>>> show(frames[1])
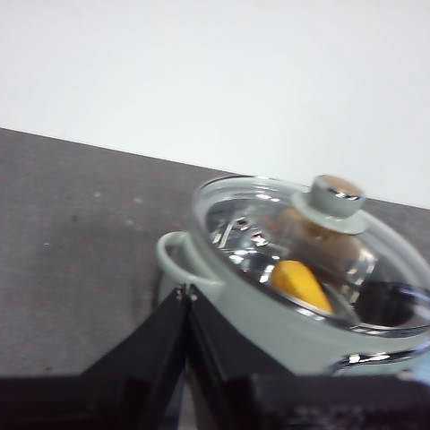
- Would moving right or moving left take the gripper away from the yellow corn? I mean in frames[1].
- Left
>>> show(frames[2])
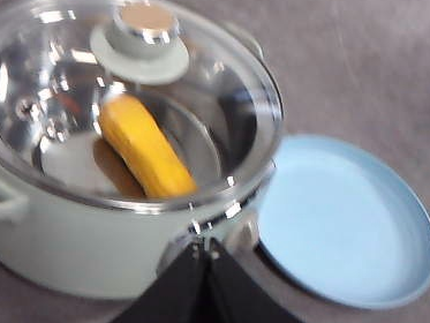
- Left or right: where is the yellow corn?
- Left
